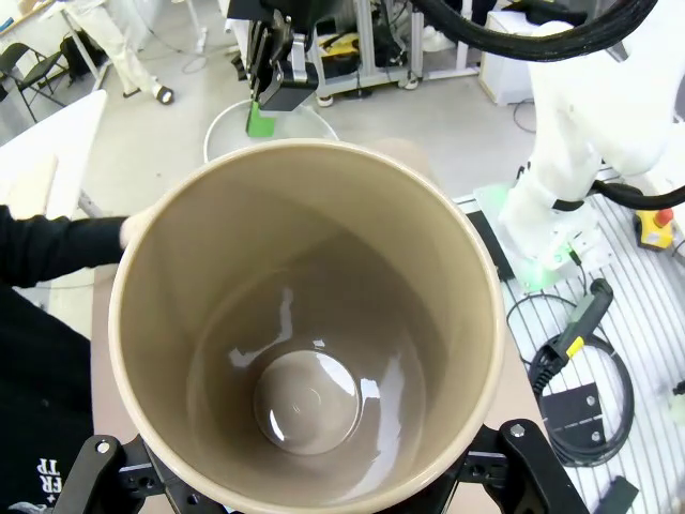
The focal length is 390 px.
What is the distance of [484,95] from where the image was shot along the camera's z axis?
199.0cm

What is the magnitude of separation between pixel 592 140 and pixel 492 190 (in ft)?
1.095

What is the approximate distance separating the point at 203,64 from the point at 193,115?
61.3cm

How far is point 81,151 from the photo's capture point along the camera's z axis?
78.2 centimetres

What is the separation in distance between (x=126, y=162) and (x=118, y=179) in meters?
0.136

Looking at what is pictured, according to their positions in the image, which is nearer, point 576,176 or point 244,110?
point 244,110

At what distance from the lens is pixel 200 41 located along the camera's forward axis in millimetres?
2604

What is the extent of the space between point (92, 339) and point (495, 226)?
73.3cm

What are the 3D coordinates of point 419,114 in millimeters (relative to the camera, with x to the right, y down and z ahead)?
(457, -815, 1959)

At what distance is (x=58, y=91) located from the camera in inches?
108.08

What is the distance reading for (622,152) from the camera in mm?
356

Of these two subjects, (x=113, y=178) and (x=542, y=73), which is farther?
(x=113, y=178)

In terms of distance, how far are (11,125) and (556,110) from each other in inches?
140.74

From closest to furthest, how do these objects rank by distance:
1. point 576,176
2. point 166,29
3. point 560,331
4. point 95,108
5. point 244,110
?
point 244,110, point 576,176, point 560,331, point 95,108, point 166,29

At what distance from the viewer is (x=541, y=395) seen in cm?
54.2

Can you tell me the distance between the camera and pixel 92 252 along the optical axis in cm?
51.7

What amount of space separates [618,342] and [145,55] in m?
3.630

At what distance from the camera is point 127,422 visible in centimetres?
45.9

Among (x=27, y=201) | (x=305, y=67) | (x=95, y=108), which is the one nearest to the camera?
(x=305, y=67)

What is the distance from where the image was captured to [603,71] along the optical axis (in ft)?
1.138

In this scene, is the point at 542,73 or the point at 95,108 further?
the point at 95,108

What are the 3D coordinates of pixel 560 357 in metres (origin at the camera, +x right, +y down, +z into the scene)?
(0.360, 0.147, 0.537)

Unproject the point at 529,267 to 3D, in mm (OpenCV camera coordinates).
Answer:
(356, 4, 651)
